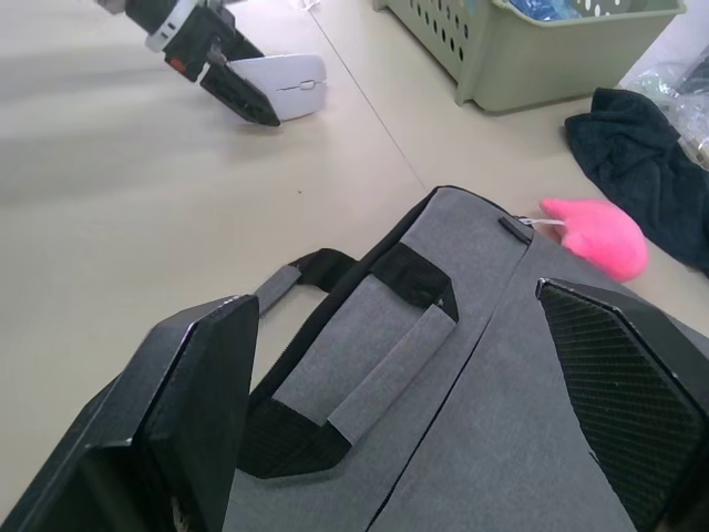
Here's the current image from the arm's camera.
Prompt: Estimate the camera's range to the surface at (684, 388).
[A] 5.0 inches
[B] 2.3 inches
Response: B

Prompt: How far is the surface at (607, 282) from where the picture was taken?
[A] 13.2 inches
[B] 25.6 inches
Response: A

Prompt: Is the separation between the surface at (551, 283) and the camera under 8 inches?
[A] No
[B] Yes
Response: B

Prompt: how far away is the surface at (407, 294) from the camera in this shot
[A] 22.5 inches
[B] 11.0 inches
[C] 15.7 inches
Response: B

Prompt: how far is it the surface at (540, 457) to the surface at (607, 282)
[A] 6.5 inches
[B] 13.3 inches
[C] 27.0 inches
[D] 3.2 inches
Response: A

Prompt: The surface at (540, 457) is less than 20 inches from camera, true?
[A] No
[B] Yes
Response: B

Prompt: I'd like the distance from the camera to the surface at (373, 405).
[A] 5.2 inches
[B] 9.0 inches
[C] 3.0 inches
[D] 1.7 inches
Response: B

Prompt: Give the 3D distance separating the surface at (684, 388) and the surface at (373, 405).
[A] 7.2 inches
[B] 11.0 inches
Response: A

